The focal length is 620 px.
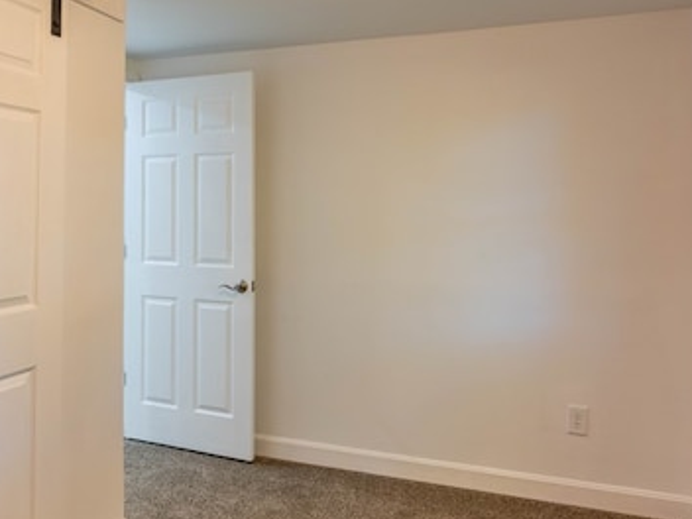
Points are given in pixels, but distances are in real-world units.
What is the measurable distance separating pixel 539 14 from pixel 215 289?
2.09 m

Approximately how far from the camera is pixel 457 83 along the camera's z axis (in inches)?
120

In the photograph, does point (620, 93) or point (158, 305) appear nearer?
point (620, 93)

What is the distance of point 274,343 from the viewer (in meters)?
3.45

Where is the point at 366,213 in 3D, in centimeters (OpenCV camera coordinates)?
(10, -25, 324)

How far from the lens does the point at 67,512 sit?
2.22 m

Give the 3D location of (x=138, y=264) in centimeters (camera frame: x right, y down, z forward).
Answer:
(-117, 2, 344)

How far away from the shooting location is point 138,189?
134 inches

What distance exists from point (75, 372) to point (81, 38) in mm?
1200

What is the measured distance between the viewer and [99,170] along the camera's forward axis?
2.25 meters

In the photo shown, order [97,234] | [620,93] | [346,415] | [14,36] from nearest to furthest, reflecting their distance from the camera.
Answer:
1. [14,36]
2. [97,234]
3. [620,93]
4. [346,415]

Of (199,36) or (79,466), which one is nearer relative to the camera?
(79,466)

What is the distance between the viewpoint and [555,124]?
2.95m

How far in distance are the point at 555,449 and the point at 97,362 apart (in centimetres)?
210

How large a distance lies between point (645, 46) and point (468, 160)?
0.91 m

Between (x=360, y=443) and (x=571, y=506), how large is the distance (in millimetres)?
1001

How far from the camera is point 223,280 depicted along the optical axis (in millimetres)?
3291

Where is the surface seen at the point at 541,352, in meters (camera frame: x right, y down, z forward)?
(0.90, 0.42, 3.06)

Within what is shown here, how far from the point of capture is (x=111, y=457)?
2.44m

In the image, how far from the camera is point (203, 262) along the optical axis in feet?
10.9

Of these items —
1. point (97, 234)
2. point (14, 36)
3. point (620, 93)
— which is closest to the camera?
point (14, 36)

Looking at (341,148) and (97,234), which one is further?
(341,148)

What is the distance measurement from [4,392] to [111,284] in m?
0.61
